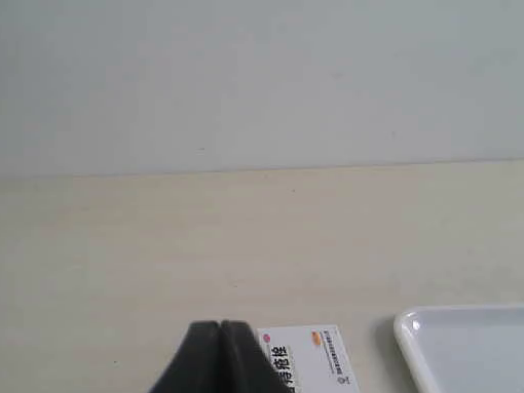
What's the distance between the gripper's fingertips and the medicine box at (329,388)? 21.5 cm.
